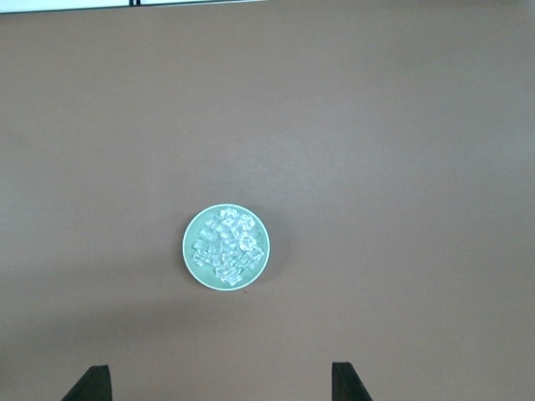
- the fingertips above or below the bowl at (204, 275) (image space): below
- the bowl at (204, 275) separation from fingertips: 43.7 cm
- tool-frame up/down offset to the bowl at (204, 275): down 5.6 cm
